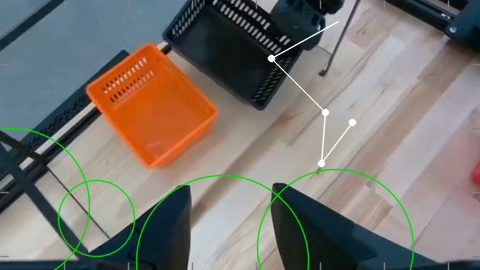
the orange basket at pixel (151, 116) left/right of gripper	Left.
